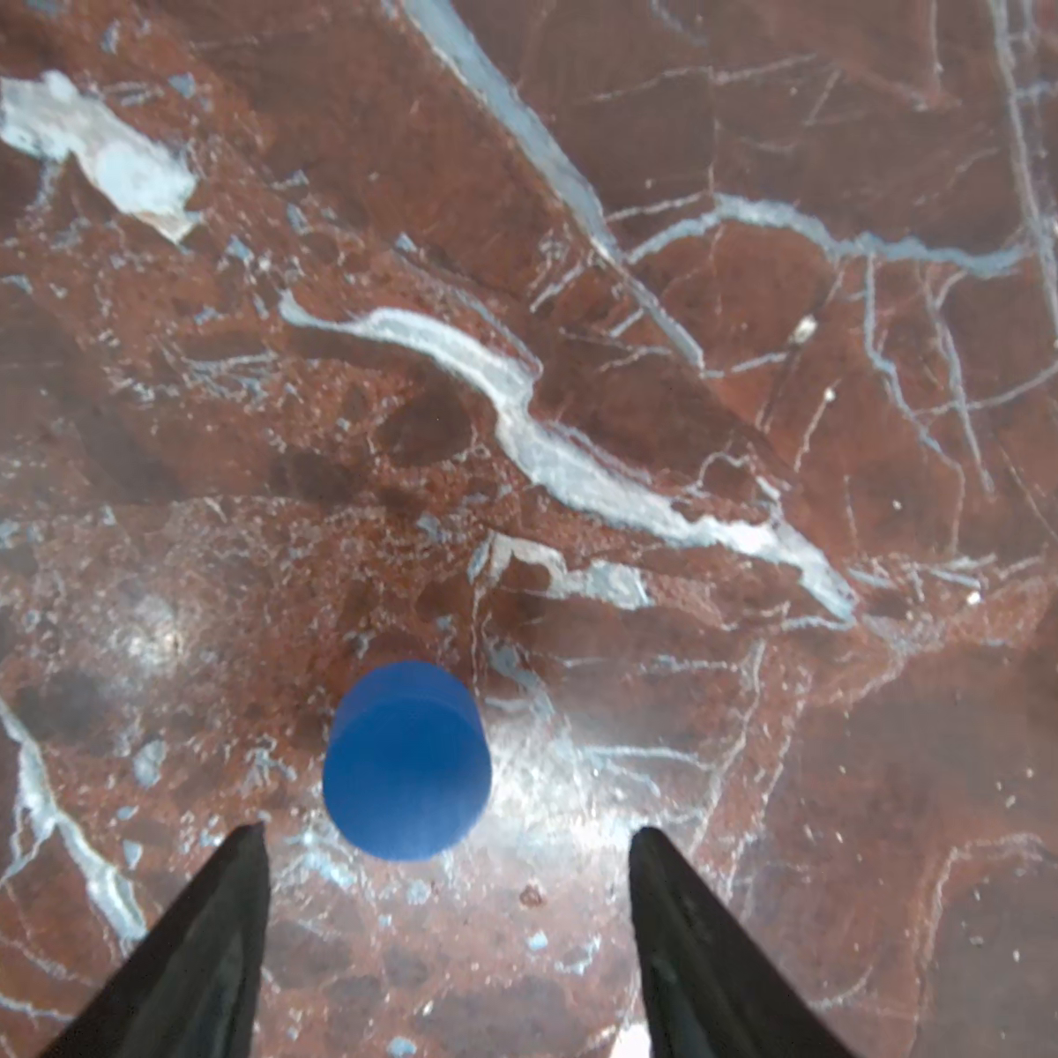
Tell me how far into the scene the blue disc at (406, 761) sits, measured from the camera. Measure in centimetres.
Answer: 10.4 centimetres
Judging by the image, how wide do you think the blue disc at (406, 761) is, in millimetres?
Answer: 29 millimetres
